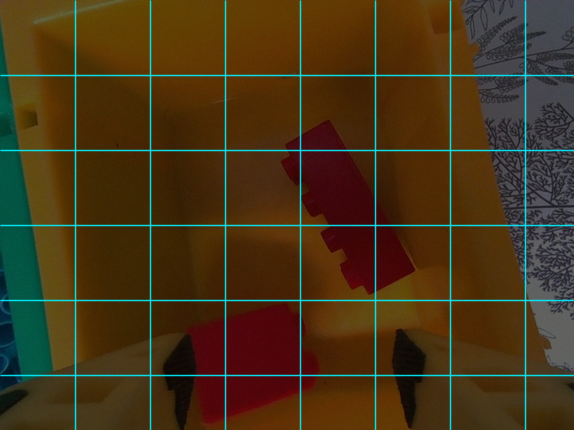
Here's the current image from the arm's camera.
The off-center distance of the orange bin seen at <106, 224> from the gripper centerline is 5.8 centimetres to the left.
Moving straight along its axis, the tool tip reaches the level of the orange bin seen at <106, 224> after 2.9 centimetres.
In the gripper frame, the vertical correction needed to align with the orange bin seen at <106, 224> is 2.3 centimetres up.
